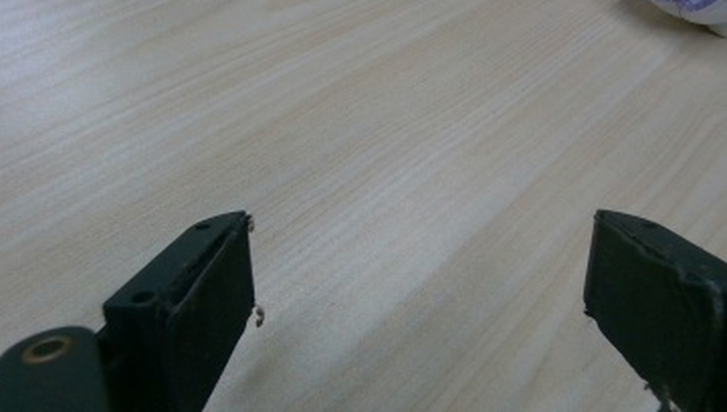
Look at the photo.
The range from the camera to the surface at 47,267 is 126 mm.
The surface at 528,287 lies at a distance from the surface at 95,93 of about 162 mm.
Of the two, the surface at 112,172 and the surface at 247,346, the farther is the surface at 112,172.
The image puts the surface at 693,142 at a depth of 172 mm.
